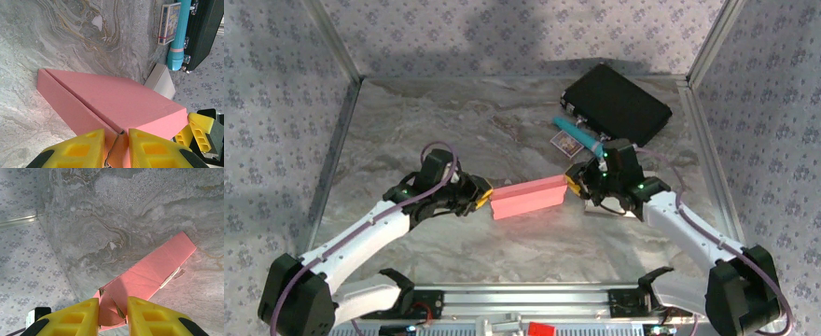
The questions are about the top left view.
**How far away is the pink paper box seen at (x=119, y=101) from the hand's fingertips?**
5.3 centimetres

